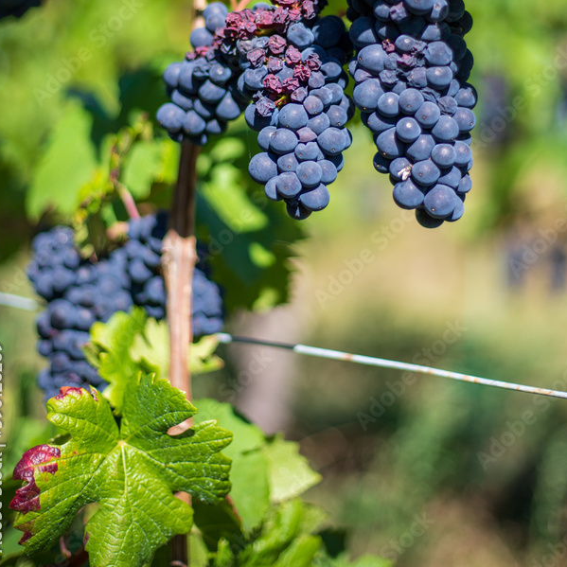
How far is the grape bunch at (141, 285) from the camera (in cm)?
133.2
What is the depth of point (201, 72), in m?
1.218
